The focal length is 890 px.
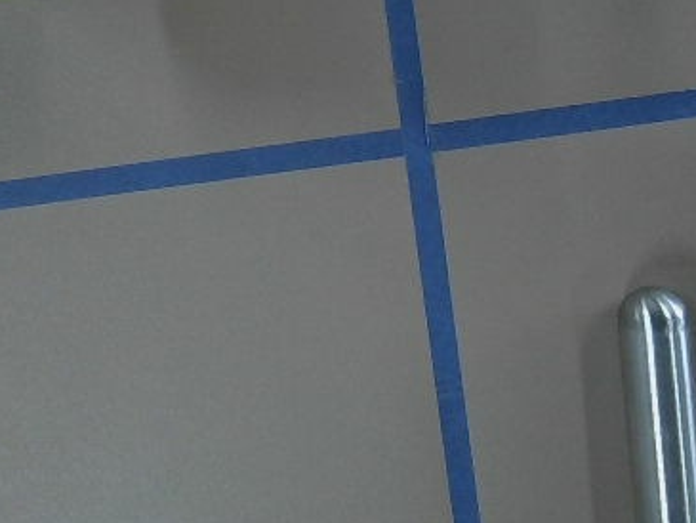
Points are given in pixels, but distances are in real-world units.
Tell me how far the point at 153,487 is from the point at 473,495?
117mm

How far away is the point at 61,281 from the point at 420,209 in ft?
0.425

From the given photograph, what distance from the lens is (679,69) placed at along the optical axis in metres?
0.298

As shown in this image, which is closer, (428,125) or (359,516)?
(428,125)

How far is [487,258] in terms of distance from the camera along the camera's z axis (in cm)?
31.3

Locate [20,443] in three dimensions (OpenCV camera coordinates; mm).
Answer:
(-118, 65, 335)

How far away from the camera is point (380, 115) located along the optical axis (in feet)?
1.005

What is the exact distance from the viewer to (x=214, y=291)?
0.321 meters

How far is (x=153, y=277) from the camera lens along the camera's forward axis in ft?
1.054

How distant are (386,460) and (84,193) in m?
0.144

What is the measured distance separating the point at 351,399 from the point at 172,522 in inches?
3.16

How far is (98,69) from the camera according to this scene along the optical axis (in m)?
0.309

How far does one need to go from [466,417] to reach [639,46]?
14.5 centimetres

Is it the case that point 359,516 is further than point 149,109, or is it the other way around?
point 359,516

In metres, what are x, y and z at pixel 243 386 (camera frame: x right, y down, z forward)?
(-0.037, 0.045, 0.327)

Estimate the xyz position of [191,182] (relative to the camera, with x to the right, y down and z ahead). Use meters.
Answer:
(-0.055, -0.028, 0.314)

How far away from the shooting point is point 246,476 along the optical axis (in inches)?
13.09

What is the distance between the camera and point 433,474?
12.93 inches

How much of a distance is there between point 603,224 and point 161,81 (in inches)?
6.40

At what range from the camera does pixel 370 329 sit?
32.0cm
